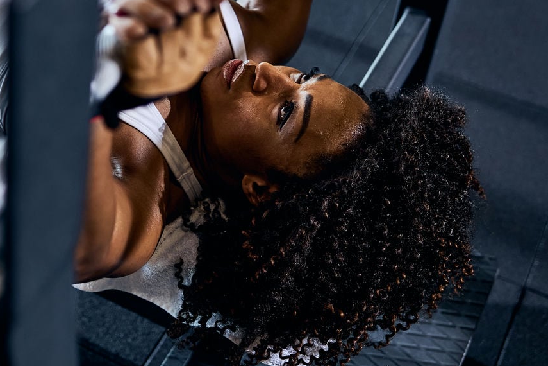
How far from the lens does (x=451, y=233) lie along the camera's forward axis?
1.36 metres

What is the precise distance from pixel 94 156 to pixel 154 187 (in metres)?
0.42

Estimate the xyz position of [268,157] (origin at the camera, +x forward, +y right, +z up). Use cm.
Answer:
(132, -1, 4)

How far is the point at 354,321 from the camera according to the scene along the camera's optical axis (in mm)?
1277

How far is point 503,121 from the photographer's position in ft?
8.27

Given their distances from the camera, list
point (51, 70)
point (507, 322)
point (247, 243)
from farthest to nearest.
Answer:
1. point (507, 322)
2. point (247, 243)
3. point (51, 70)

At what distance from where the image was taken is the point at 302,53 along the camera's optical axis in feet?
8.30

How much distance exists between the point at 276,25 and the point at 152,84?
88cm

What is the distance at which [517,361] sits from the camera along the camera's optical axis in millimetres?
2028

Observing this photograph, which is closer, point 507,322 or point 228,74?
point 228,74

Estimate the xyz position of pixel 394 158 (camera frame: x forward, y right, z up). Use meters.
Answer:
(1.32, 0.17, 0.04)

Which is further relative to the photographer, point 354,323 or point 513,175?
point 513,175

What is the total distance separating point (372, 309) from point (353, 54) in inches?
55.0

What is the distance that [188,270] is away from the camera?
52.2 inches

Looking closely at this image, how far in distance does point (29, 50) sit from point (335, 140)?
887 millimetres

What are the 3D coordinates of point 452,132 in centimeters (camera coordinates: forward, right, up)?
(141, 27, 8)

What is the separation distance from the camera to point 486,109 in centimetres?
254

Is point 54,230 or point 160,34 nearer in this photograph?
point 54,230

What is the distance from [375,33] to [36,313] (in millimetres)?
2188

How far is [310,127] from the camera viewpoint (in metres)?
1.31

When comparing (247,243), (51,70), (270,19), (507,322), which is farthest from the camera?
(507,322)

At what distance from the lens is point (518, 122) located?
2.53m

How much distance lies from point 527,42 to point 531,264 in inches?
32.8
